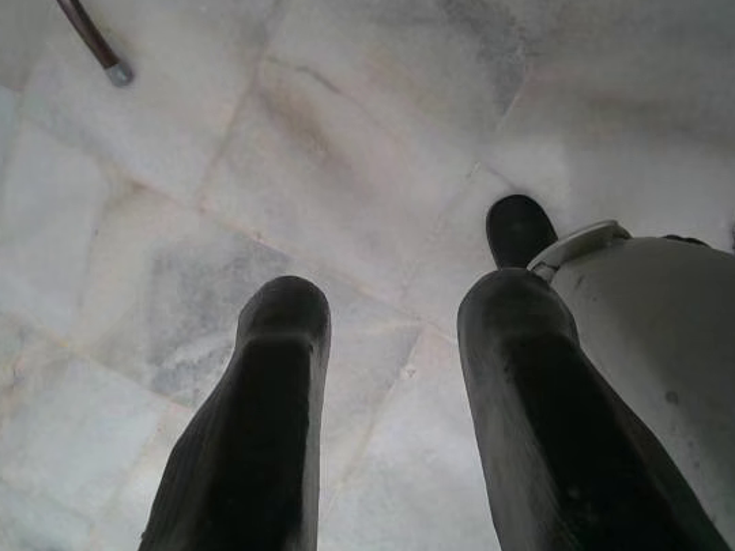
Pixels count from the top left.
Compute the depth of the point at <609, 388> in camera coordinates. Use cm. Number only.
7.1
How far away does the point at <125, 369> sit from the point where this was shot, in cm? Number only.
66.1
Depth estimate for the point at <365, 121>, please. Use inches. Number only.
22.5
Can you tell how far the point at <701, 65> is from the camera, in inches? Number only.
20.4
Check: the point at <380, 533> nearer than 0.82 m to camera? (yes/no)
yes
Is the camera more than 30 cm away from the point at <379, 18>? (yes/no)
yes
